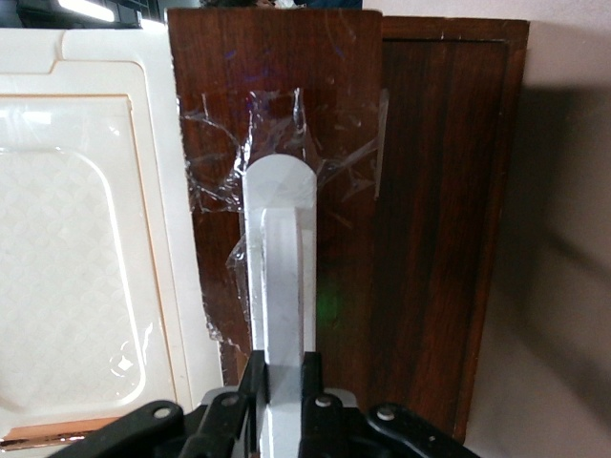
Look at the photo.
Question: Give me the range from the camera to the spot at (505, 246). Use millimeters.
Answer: Looks like 265 mm.

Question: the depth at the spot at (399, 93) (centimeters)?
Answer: Approximately 22.9 cm.

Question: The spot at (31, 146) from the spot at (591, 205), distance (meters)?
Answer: Straight line: 0.327 m.

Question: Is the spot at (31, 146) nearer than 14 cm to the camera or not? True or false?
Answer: False

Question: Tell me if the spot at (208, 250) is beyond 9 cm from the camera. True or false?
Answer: True

